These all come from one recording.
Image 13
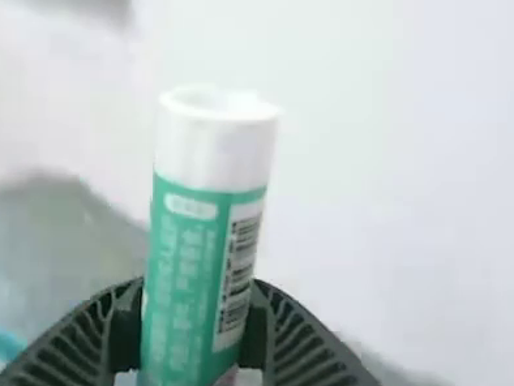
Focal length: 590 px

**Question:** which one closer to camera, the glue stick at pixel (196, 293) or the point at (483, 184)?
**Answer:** glue stick at pixel (196, 293)

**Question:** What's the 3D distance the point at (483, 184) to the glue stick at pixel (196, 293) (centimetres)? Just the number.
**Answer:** 36.6

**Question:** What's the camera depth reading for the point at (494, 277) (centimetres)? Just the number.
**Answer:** 44.3

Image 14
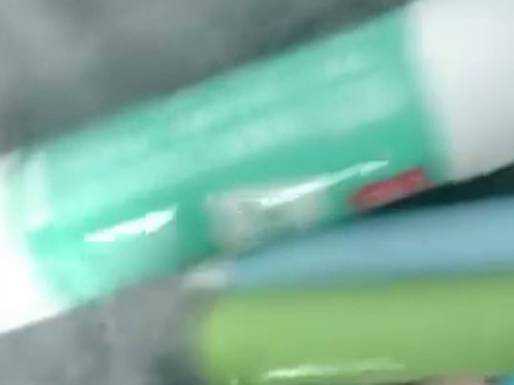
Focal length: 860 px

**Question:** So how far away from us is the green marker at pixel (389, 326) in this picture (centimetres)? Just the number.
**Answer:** 10.9

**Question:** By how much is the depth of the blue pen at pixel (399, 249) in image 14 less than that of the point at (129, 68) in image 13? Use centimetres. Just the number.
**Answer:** 49.5

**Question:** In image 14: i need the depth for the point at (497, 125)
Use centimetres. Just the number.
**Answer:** 9.8

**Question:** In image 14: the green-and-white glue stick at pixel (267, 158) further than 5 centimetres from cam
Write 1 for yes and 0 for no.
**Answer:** 1

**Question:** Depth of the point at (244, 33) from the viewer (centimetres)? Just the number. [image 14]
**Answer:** 10.8

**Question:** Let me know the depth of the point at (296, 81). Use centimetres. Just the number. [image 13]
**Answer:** 49.4

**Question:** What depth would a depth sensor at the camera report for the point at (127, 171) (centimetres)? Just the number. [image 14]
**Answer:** 10.8

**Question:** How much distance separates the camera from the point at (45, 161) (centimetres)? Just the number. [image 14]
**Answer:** 11.4

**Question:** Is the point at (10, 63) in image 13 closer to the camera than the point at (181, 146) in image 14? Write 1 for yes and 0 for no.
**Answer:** 0

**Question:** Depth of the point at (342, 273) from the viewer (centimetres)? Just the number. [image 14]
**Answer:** 11.2

